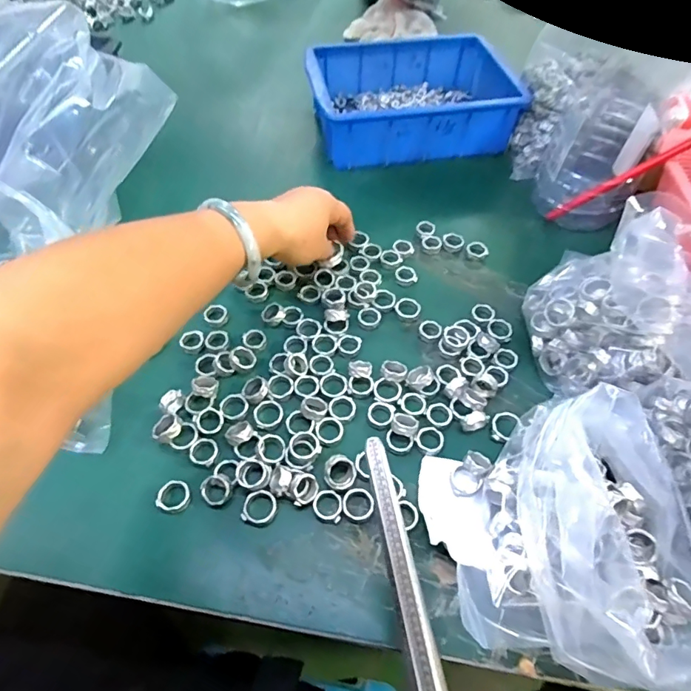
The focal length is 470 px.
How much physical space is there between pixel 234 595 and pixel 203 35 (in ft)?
2.678

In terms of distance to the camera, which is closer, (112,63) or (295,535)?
(295,535)

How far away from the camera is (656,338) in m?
0.348

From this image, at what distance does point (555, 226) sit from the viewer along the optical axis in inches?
20.52

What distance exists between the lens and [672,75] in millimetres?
552

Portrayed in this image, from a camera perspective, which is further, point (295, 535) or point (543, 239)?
point (543, 239)

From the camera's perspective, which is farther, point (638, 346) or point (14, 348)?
point (638, 346)

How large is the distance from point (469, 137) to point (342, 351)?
1.081 ft

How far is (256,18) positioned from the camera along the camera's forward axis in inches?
32.02

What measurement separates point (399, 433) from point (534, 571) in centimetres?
12.7

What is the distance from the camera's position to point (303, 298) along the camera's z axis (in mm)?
443

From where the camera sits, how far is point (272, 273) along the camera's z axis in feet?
1.500

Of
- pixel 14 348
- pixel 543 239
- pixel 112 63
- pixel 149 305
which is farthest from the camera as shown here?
pixel 543 239

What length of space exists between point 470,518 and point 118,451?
264 mm

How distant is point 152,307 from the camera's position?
10.28 inches

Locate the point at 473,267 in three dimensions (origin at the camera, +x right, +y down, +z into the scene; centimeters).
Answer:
(13.0, -7.9, 47.6)

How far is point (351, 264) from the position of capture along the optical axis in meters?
0.466

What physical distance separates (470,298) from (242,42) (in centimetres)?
61.7

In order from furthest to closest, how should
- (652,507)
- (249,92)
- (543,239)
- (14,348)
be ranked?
1. (249,92)
2. (543,239)
3. (652,507)
4. (14,348)

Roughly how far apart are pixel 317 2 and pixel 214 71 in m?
0.300

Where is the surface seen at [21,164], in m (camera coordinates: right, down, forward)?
(-0.274, -0.153, 0.396)

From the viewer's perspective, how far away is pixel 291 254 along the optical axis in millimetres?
382

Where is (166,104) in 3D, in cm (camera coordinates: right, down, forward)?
(-19.6, -26.4, 51.4)
